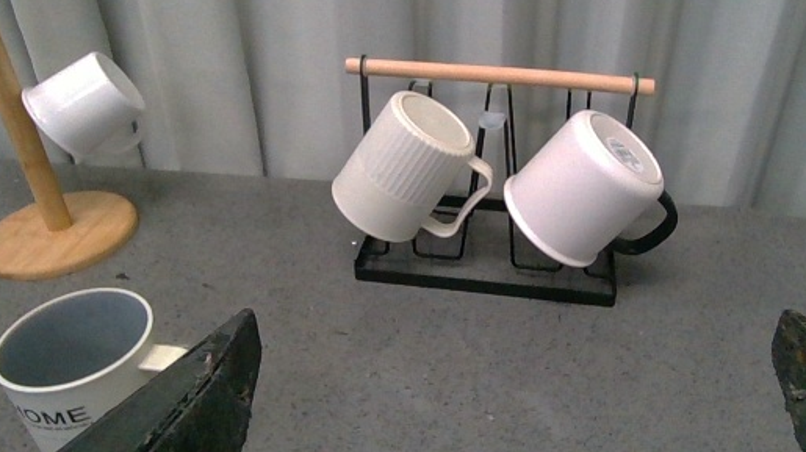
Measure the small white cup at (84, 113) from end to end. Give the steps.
Actual span ~ 8.4 cm
Edges: (48, 134), (135, 86)
Span in the image = sqrt((135 - 48)**2 + (134 - 86)**2) = 99 px
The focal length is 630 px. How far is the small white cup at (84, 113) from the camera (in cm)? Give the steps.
Depth = focal length * actual span / span in the image = 630 * 8.4 / 99 = 53.5 cm
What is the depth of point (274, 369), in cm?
45.9
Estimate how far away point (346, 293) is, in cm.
53.5
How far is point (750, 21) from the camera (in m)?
0.577
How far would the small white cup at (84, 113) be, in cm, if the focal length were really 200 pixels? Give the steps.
Depth = focal length * actual span / span in the image = 200 * 8.4 / 99 = 17.0 cm
